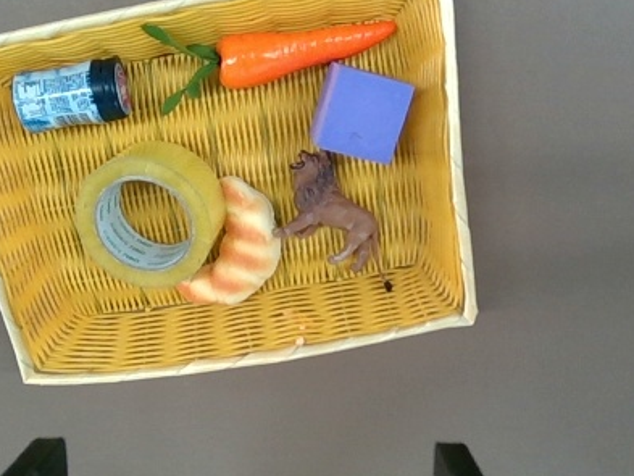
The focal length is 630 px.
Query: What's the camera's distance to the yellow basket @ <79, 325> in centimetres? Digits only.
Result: 57.0
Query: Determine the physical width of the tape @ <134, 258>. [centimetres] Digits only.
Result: 10.8
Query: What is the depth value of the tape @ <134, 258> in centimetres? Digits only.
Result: 51.7
